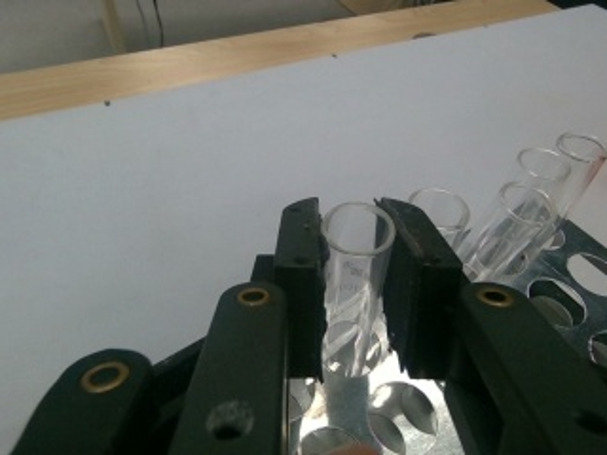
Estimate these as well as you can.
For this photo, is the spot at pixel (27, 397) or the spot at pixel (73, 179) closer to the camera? spot at pixel (27, 397)
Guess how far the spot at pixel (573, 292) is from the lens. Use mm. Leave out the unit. 140
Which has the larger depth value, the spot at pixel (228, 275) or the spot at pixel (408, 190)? spot at pixel (408, 190)
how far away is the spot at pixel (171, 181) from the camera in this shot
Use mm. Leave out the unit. 259
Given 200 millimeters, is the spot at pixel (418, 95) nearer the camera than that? No.
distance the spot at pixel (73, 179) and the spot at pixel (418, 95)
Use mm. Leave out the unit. 270
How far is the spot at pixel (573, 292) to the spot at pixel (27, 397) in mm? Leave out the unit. 215
